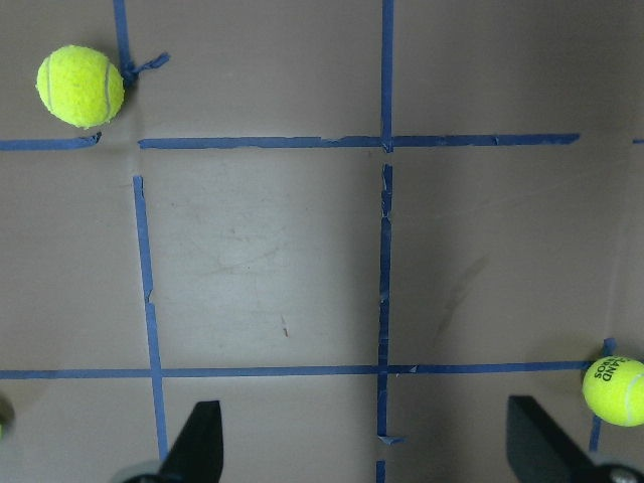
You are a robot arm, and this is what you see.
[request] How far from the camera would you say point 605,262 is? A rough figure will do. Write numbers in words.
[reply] Forty-seven centimetres
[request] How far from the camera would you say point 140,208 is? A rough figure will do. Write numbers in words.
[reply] Forty-five centimetres
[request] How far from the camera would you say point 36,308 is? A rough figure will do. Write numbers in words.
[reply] Forty-eight centimetres
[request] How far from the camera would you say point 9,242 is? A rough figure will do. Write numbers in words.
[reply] Forty-six centimetres
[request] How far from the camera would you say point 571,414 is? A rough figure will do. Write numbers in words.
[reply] Fifty-one centimetres
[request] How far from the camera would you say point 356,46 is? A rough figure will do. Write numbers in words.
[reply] Forty-two centimetres
